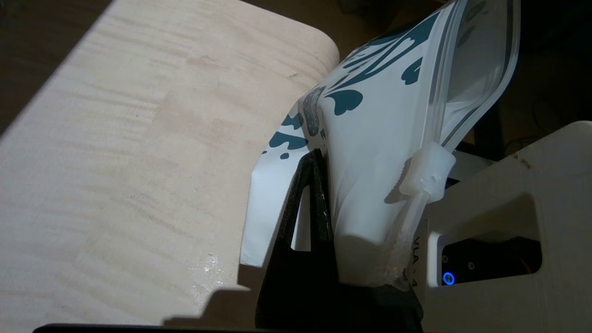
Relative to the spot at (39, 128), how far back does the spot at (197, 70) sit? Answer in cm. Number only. 4.7
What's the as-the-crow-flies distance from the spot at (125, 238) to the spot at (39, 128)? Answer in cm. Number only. 9.9
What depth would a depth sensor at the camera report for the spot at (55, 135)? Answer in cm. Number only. 20.2
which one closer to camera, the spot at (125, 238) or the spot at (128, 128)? spot at (125, 238)
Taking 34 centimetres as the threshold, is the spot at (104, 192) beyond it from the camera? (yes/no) no
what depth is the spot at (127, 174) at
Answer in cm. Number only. 20.2
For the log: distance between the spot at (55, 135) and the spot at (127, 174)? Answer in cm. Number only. 5.5
